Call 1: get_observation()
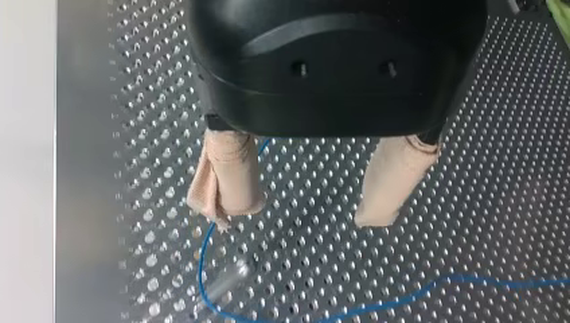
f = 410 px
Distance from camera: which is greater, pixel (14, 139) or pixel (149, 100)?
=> pixel (149, 100)
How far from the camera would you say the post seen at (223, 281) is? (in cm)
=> 36.5
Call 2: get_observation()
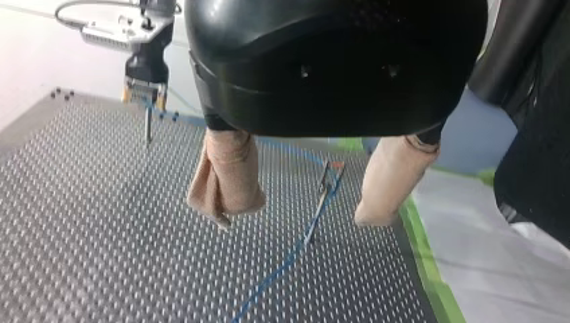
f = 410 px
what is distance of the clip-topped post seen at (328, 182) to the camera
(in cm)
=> 89.6
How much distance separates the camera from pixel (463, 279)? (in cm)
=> 72.7
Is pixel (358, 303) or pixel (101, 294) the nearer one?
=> pixel (101, 294)
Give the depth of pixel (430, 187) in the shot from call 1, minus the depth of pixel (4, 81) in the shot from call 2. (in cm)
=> -85.9
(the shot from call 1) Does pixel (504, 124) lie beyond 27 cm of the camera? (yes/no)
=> Yes
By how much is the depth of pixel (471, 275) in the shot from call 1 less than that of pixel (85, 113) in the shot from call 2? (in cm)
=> 44.0
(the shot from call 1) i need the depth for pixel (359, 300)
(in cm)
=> 40.1
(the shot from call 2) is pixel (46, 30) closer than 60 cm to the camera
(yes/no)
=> No
